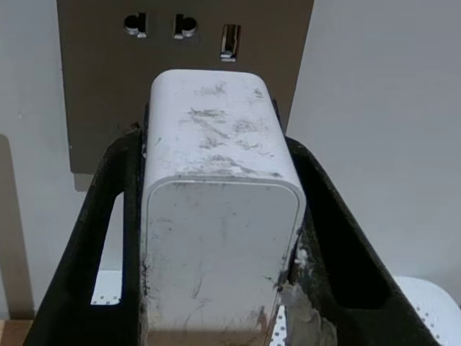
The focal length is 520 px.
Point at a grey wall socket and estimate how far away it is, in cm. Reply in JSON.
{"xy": [97, 94], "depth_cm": 18.8}
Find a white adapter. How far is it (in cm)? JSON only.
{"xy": [219, 213], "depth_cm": 9.5}
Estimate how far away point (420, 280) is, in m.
0.26
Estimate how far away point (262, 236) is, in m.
0.10
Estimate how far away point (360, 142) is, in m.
0.21
